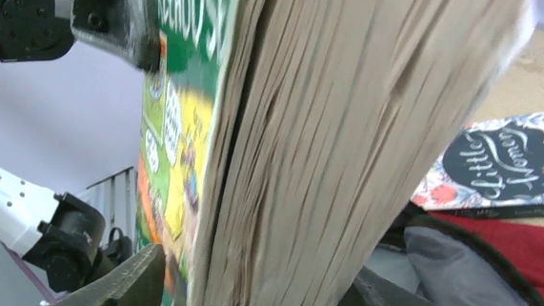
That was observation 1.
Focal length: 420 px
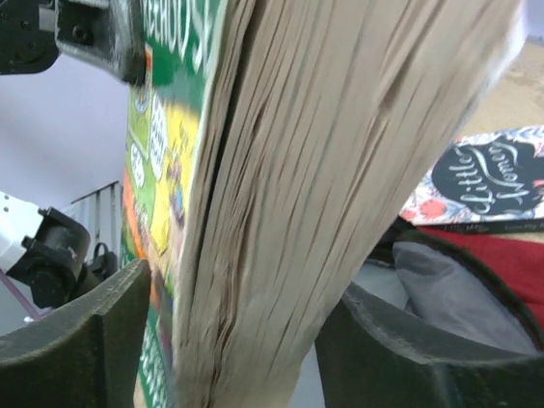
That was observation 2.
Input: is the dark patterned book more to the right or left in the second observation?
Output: right
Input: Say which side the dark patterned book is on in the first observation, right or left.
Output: right
